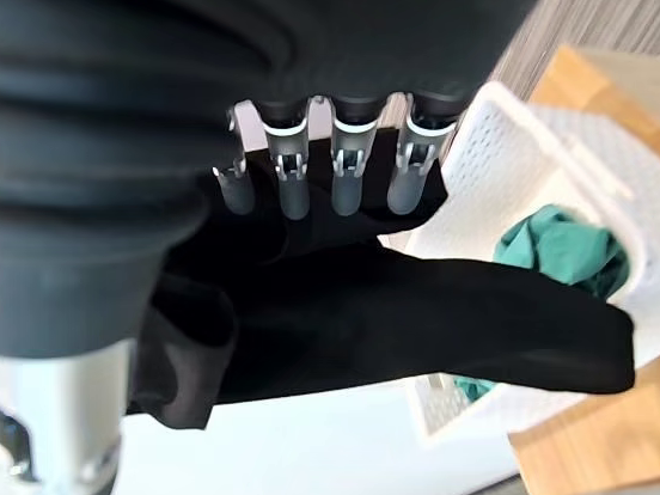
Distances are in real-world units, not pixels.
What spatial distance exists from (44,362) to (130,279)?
2.6cm

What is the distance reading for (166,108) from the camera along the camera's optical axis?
60 millimetres

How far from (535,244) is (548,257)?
4.0 cm

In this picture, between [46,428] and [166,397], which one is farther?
[166,397]

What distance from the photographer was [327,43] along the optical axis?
0.076 metres

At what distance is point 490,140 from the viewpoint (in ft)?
1.566

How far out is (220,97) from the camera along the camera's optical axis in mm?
67

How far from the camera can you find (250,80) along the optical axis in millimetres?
70

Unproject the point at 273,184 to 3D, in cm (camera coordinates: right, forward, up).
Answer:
(-3.2, 21.2, 3.5)

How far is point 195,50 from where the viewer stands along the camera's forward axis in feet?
0.190

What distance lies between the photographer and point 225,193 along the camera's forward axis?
16.1 cm

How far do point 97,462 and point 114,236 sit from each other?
7.1 cm

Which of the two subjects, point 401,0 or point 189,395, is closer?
point 401,0

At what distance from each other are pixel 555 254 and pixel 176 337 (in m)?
0.377

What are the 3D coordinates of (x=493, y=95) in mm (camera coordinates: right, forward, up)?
(169, 427, 158)

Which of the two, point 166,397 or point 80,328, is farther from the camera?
point 166,397

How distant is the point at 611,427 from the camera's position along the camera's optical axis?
44.7 cm

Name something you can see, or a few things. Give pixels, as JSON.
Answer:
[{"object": "black cloth", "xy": [405, 324]}]
